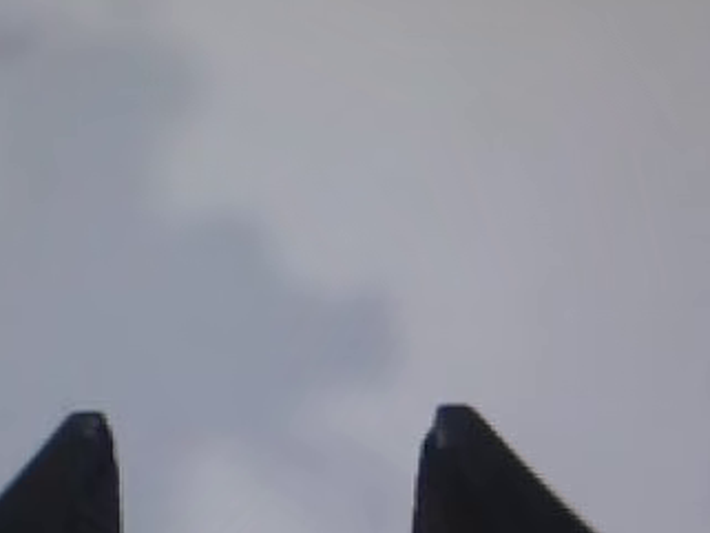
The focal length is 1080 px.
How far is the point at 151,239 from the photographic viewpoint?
32.9 centimetres

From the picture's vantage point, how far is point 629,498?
32.8 cm

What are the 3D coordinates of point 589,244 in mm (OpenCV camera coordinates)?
(73, -7, 346)

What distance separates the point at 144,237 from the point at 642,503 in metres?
0.166

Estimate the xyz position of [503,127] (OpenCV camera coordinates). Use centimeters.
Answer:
(4.8, -4.5, 35.3)

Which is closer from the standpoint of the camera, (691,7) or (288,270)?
(288,270)

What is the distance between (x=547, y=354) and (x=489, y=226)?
0.141ft

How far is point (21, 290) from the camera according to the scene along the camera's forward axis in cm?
32.0

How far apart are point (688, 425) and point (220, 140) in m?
0.166

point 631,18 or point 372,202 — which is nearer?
point 372,202

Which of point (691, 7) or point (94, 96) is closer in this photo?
point (94, 96)

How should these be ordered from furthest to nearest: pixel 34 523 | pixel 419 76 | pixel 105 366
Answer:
1. pixel 419 76
2. pixel 105 366
3. pixel 34 523

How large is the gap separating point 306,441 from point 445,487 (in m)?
0.220

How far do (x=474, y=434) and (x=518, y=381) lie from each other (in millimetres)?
225

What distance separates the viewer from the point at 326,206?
33.9 centimetres

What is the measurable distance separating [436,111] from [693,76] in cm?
8.6

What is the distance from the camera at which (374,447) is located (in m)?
0.322

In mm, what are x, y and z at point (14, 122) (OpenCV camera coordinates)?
(-107, -45, 333)

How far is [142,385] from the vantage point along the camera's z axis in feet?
1.043

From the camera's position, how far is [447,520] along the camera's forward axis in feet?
0.342

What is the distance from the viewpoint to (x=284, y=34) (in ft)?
1.153

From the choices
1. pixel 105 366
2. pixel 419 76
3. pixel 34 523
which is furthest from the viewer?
pixel 419 76

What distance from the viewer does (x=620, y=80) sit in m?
0.362
